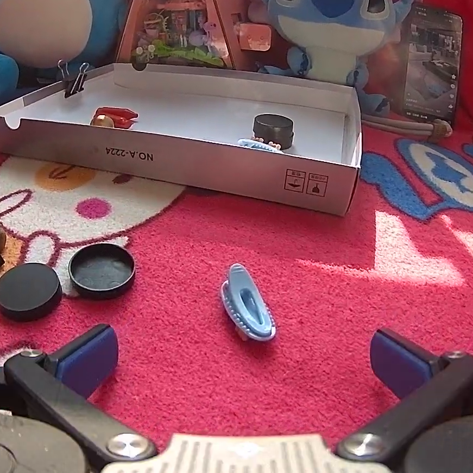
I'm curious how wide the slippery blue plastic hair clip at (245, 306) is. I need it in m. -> 0.017 m.
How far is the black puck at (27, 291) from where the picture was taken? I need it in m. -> 0.167 m.
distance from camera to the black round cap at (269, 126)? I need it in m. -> 0.322 m.
